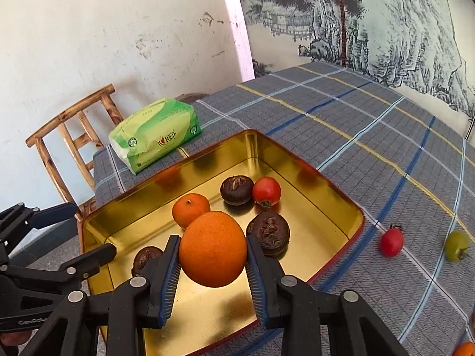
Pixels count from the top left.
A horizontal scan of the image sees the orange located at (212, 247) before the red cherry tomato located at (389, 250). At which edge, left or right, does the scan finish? Right.
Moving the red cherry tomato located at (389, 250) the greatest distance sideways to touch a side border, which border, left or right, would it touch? Left.
